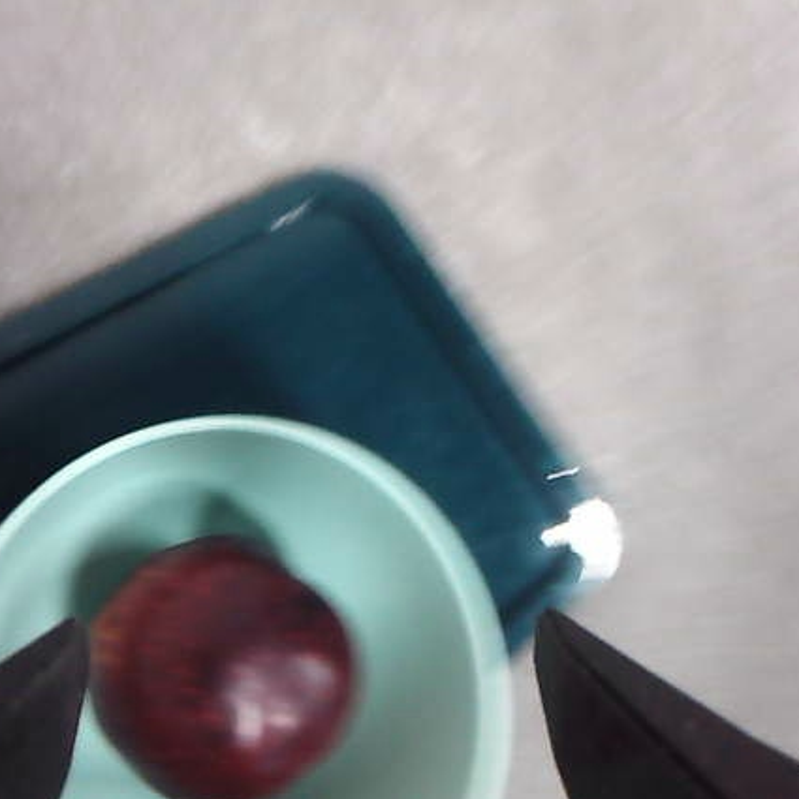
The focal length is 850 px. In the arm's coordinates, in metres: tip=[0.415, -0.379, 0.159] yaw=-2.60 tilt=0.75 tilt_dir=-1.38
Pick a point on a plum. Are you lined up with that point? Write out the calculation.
Plum: at (222, 668)
Spot straight below the gripper: (232, 668)
Gap right in the picture ≈ -0.002 m
Gap up in the picture ≈ 0.000 m
Picture right, in the arm's axes = (cos(yaw), sin(yaw)) = (cos(-2.60), sin(-2.60)) = (-0.857, -0.516)
Picture up, in the arm's axes = (-sin(yaw), cos(yaw)) = (0.516, -0.857)
Move = gap right × picture right + gap up × picture up = -0.002 × (-0.857, -0.516) + 0.000 × (0.516, -0.857) = (0.002, 0.001) m
Target = tip + move = (0.415, -0.379) + (0.002, 0.001) = (0.417, -0.378) m
Distance to move = √(0.002² + 0.001²) = 0.002 m
Lined up (within 0.02 m)? 0.002 < 0.02, so yes
